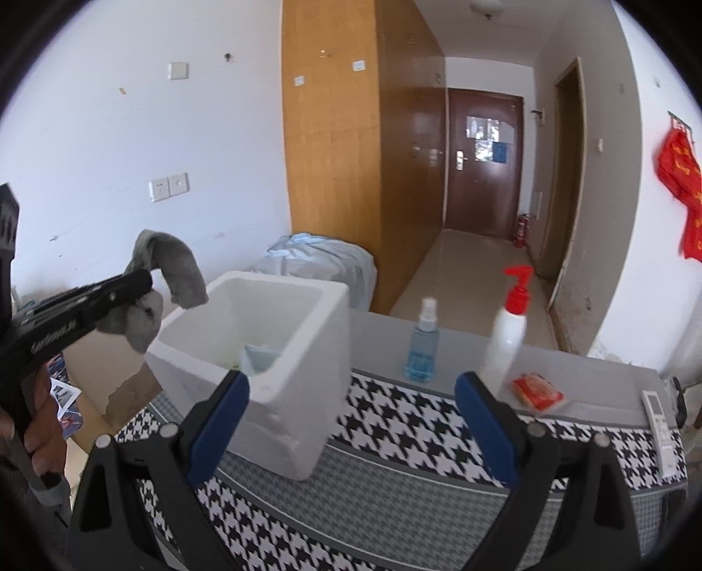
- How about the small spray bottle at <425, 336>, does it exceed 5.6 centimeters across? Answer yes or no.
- No.
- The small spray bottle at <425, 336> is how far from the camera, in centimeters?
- 34.1 centimeters.
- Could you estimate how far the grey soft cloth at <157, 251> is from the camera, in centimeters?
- 16.8 centimeters.
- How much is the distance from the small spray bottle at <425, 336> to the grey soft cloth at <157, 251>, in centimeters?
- 31.5 centimeters.
